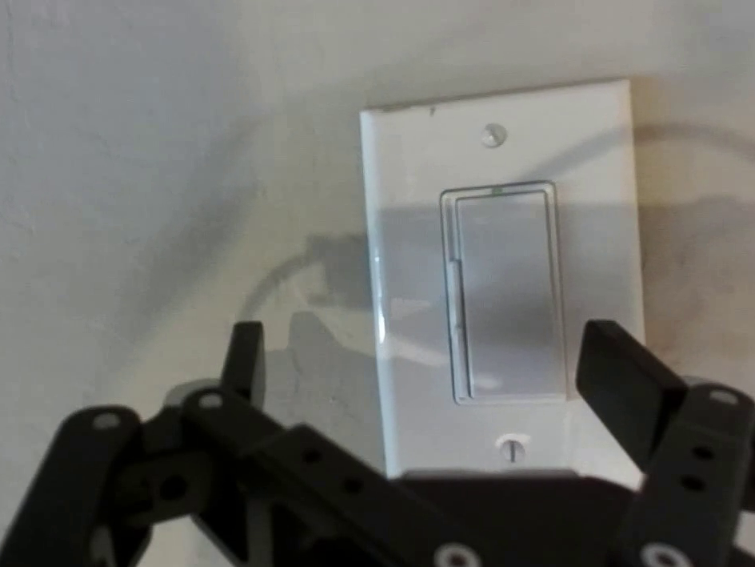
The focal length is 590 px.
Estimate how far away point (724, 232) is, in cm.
17.6
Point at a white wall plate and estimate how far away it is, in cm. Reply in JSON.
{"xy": [502, 170], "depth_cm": 17.9}
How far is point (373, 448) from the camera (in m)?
0.197
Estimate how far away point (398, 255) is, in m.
0.186
